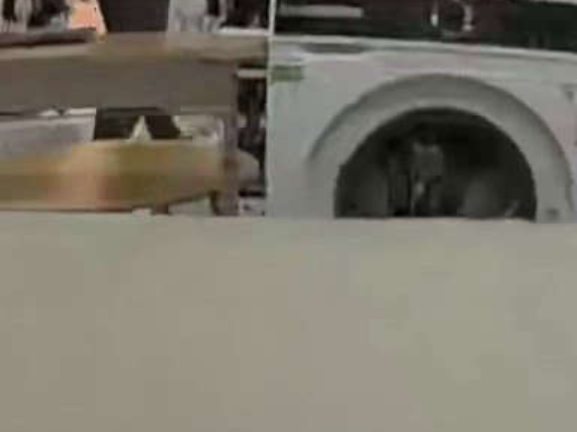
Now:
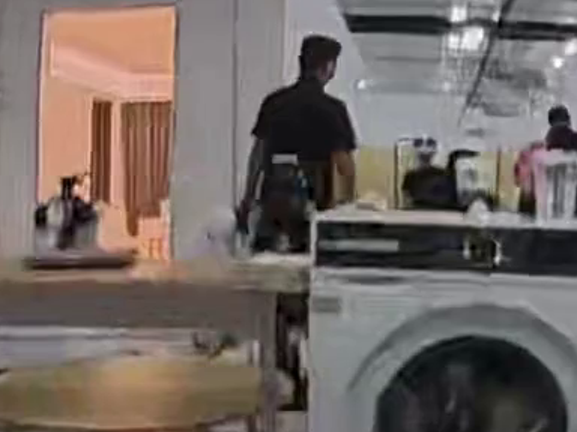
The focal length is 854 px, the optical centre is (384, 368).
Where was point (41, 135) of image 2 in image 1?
out of view
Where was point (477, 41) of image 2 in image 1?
out of view
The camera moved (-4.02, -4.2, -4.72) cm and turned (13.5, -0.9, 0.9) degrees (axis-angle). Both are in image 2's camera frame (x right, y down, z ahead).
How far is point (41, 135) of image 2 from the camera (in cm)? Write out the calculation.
In image 1: out of view, so can't triangulate
Depth ≈ 617.5 cm
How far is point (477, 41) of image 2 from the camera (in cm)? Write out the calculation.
In image 1: out of view, so can't triangulate
Depth ≈ 785.8 cm
